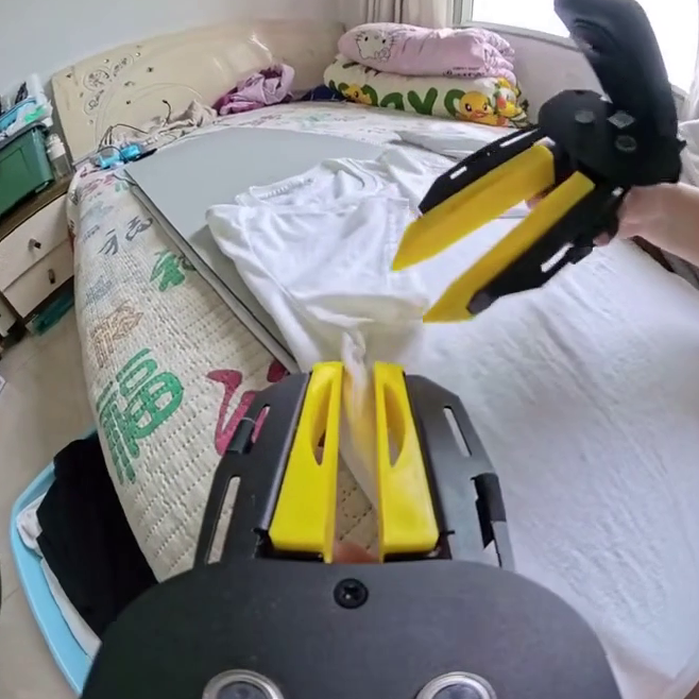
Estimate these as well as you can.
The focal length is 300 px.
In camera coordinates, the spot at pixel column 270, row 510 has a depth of 6.5cm.
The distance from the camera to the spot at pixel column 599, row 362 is 20.7cm.
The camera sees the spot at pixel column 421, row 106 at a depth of 112.5cm.
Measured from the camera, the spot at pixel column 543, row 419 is 18.1cm away.
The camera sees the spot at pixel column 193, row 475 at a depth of 18.2cm.
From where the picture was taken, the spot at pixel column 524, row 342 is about 22.3cm away.
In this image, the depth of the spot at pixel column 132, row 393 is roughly 23.0cm.
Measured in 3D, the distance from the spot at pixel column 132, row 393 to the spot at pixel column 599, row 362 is 42.2cm.
